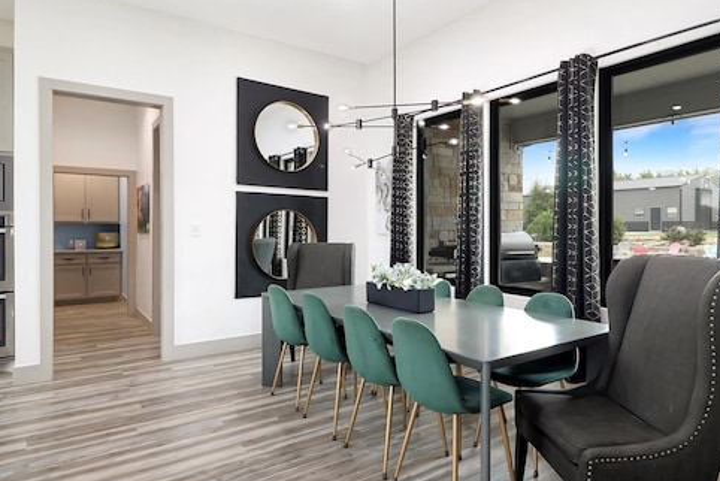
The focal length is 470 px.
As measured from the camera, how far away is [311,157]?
5400mm

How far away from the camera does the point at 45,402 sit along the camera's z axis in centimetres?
343

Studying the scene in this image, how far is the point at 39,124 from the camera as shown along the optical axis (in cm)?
385

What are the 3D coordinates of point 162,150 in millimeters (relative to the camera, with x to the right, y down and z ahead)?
(-1902, -869, 4516)

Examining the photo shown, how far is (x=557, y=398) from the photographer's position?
2.05m

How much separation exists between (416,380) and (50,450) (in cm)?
218

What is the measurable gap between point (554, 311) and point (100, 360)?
13.5ft

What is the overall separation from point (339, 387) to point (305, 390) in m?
0.81

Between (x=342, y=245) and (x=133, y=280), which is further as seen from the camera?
(x=133, y=280)

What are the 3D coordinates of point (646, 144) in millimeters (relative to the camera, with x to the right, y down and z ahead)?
(1978, -666, 3178)

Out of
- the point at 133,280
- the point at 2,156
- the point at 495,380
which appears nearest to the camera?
the point at 495,380

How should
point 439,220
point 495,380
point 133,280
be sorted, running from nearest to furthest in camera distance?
point 495,380 < point 439,220 < point 133,280

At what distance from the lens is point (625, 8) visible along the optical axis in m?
3.11

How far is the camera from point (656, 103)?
3134mm

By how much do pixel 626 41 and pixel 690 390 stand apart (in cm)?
246

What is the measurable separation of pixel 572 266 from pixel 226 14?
382 centimetres

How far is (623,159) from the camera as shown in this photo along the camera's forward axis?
328 centimetres

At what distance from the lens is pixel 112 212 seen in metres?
8.24

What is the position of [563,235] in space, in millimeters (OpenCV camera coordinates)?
(1487, -38, 3360)

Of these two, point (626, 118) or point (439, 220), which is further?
point (439, 220)

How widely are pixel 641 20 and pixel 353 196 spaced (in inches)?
135

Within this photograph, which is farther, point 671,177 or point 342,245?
point 342,245

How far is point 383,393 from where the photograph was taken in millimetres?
3212
